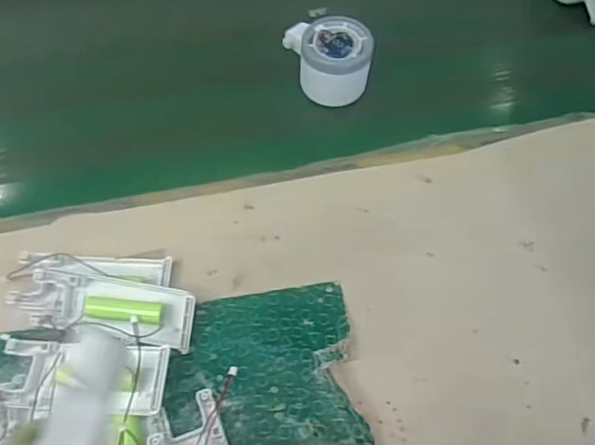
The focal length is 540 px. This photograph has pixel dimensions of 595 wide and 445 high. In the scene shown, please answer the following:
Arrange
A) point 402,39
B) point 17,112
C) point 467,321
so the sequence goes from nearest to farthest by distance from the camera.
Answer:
point 467,321
point 17,112
point 402,39

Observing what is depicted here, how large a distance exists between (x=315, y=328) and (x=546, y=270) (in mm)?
170

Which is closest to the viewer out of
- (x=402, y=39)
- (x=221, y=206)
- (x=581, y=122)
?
(x=221, y=206)

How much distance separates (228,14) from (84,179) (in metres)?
0.25

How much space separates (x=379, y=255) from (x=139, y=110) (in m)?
0.33

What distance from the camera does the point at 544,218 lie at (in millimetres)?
410

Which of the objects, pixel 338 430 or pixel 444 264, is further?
pixel 444 264

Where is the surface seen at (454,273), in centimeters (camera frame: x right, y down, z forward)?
(11.0, 3.6, 38.2)

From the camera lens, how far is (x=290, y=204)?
404 mm

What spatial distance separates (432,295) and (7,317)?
28.4 centimetres

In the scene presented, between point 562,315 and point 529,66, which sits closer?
point 562,315

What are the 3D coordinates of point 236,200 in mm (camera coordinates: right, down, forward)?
(-47, -17, 405)

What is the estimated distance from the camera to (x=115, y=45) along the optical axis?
57.6cm

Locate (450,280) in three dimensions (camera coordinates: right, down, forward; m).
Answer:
(0.106, 0.040, 0.379)

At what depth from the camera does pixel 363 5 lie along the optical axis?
0.62 metres

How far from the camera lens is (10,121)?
0.52m

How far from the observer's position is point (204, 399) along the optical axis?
322 millimetres

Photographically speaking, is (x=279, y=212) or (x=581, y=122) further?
(x=581, y=122)

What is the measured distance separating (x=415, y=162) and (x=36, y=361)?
301mm

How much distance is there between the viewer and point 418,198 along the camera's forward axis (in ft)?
1.34

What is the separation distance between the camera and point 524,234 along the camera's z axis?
403mm

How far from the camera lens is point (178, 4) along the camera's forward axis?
1.978 feet

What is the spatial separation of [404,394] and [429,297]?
7.0 cm
